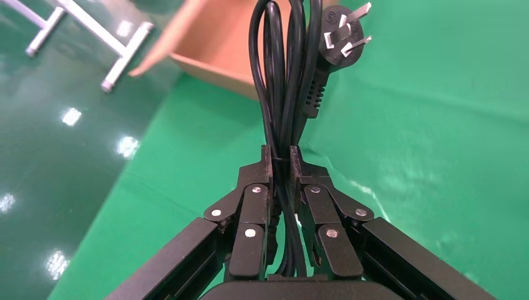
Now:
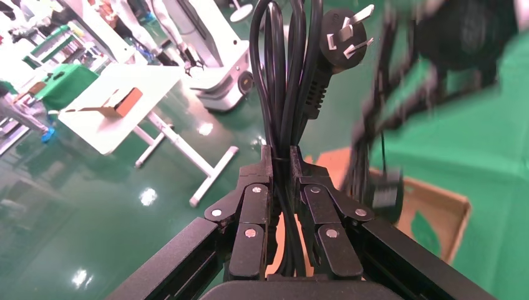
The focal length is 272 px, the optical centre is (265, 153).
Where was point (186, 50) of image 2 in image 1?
out of view
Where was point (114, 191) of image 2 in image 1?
[4, 85]
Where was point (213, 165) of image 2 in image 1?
[125, 44]
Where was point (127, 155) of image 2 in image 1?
[12, 42]
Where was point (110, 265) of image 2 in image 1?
[18, 162]
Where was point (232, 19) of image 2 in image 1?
out of view
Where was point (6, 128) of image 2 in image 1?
out of view
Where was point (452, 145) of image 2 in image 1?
out of view
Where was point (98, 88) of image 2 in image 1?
out of view
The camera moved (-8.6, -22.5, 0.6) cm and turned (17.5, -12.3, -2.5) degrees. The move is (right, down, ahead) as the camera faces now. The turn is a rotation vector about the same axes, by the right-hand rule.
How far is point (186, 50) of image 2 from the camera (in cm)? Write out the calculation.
Same point in image 1: out of view, so can't triangulate
Depth by eye ≈ 186.0 cm
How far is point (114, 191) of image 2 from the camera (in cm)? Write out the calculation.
Same point in image 1: (4, 85)
Lens distortion: small
Corrected for the turn = (4, 85) rotated by (-17.5, 12.3, 2.5) degrees = (105, 165)
Parallax in y = 165 − 191 = -26 px
Pixels from centre = 165 − 153 = 12 px
Depth = (focal length × move down − pixels from centre × move ahead) ÷ parallax = (272 × (-22.5) − 12 × 0.6) ÷ (-26) = (-6120 − 7.2) ÷ (-26) = -6127.2 ÷ (-26) = 235.7 cm
